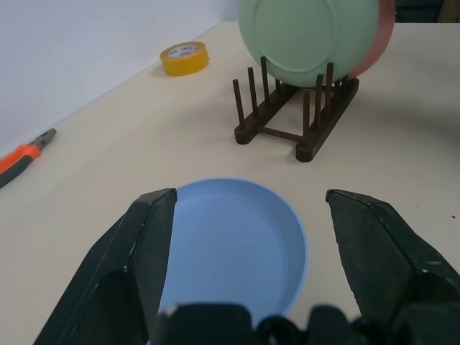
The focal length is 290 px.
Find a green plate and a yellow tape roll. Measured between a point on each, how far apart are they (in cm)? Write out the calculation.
Green plate: pixel (300, 35), depth: about 35.6 cm
Yellow tape roll: pixel (184, 59), depth: about 60.4 cm
Difference across the image: about 20.0 cm
Depth difference = 60.4 - 35.6 = 24.8 cm
Total distance = sqrt(difference across the image^2 + depth difference^2) = sqrt(20.0^2 + 24.8^2) = 31.9 cm
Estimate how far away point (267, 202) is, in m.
0.304
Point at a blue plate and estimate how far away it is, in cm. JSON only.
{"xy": [238, 251], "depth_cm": 27.6}
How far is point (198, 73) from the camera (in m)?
0.612
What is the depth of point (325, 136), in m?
0.379
